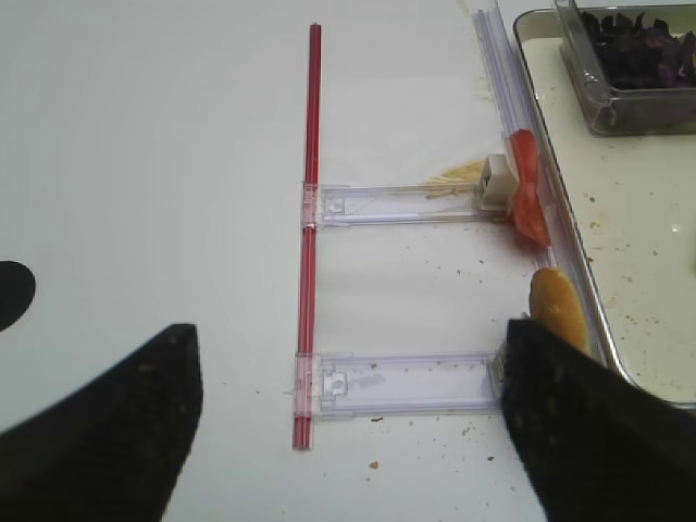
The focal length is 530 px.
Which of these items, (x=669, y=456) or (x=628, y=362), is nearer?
(x=669, y=456)

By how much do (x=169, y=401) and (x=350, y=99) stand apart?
0.41 metres

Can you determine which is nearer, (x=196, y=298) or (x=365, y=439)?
(x=365, y=439)

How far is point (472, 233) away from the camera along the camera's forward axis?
393mm

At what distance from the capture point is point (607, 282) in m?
0.36

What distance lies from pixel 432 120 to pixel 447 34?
0.12 metres

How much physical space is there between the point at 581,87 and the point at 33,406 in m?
0.45

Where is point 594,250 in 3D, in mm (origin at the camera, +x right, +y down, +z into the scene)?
(173, 10, 379)

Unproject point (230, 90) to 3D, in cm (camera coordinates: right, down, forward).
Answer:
(-10.9, -13.2, 48.7)

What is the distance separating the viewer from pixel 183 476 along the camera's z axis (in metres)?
0.31

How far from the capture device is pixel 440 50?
50.7cm

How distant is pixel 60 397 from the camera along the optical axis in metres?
0.34

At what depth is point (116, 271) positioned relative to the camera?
1.263ft

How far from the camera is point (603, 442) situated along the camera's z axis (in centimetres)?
7.8

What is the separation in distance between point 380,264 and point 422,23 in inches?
11.05

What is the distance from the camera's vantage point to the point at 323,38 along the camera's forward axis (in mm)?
524

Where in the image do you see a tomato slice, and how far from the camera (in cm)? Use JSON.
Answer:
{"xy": [530, 201], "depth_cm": 35.1}

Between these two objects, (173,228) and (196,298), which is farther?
(173,228)
